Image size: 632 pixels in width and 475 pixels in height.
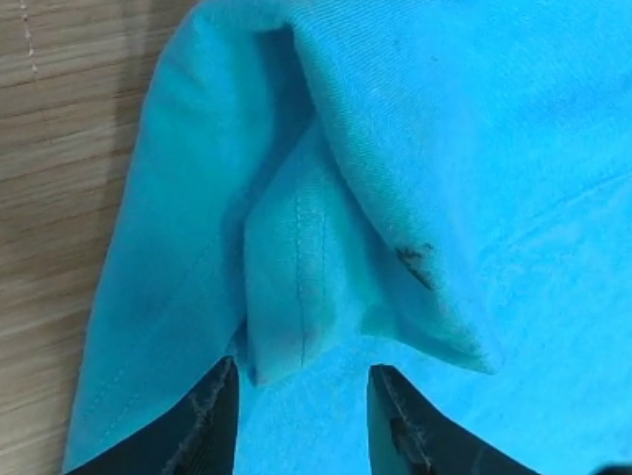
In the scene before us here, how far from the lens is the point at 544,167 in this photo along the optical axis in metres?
0.19

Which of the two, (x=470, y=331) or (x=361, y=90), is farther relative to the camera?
(x=470, y=331)

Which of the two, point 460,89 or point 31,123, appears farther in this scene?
point 460,89

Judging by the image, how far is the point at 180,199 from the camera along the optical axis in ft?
0.46

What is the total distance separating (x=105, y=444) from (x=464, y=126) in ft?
0.37

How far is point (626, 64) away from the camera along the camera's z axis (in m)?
0.19

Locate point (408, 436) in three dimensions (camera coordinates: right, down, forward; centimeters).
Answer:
(1.4, 3.0, 9.6)

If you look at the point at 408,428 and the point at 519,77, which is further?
the point at 519,77

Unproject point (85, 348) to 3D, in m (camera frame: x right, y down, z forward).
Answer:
(-0.052, 0.025, 0.145)

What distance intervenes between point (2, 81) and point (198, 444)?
0.08 m

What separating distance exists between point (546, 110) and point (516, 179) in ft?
0.07

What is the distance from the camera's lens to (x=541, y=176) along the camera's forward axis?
195 millimetres

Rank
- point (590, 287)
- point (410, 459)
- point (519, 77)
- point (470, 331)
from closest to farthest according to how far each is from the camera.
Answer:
point (410, 459), point (470, 331), point (519, 77), point (590, 287)

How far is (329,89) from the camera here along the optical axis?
0.12 metres

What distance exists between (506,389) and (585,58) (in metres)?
0.11

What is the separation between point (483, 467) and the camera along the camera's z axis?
83 millimetres

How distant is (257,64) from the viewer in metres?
0.13

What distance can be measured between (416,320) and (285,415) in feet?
0.17

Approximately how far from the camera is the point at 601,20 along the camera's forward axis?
0.594 feet

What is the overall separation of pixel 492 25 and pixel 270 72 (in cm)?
6.3

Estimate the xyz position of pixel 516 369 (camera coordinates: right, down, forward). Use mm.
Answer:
(69, 45, 216)

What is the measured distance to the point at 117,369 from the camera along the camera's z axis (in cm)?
14.7

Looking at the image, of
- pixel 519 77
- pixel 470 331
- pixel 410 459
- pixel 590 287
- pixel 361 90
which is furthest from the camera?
pixel 590 287
